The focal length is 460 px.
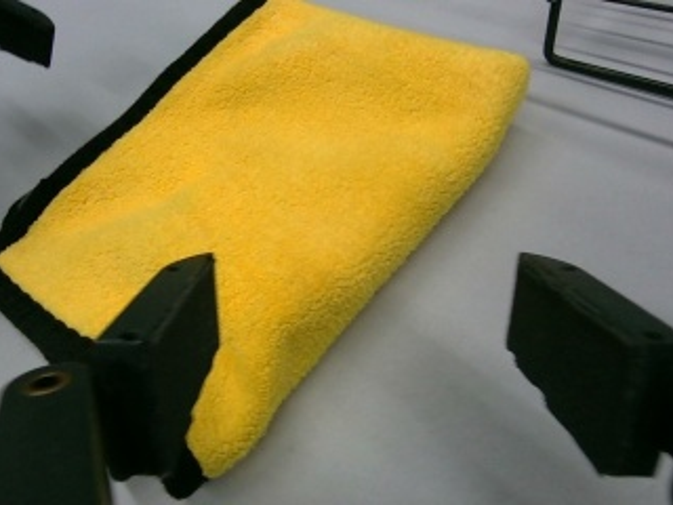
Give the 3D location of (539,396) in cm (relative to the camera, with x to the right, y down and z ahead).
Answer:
(5.8, 4.1, 13.2)

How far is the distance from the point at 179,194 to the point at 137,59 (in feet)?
0.536

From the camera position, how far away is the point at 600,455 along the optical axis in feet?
0.244

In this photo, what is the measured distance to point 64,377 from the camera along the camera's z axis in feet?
0.209

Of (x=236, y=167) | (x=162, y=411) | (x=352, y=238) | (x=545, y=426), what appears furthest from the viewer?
(x=236, y=167)

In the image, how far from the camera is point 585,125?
186mm

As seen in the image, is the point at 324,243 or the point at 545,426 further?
the point at 324,243

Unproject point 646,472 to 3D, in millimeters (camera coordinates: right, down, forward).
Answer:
(48, 34, 71)

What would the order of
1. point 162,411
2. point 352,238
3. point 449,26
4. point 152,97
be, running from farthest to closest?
point 449,26
point 152,97
point 352,238
point 162,411

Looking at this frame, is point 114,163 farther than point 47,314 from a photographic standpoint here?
Yes

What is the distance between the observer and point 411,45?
18.7 cm

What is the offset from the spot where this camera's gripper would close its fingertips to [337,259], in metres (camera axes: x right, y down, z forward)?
(-0.005, -0.004, 0.034)

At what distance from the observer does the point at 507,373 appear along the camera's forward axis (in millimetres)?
137

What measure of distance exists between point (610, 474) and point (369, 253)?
8.9 cm

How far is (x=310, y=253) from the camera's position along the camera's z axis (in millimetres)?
149

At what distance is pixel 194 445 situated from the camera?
12.6 centimetres

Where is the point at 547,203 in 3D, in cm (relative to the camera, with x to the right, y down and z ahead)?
(7.7, -1.8, 16.8)

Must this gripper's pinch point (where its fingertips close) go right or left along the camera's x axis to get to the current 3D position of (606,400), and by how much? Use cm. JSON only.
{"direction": "right", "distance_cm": 3.6}

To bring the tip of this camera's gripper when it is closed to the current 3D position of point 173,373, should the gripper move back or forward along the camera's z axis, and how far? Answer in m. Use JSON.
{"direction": "back", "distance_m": 0.039}

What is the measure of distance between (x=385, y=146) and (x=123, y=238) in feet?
0.346

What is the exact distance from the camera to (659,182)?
165mm

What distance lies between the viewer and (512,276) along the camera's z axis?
6.08 inches

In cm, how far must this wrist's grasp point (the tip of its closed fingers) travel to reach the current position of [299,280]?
3.5

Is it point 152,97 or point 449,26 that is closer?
point 152,97

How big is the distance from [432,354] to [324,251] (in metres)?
0.047

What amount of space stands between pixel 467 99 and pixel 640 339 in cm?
12.5

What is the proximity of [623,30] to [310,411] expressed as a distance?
22.0 centimetres
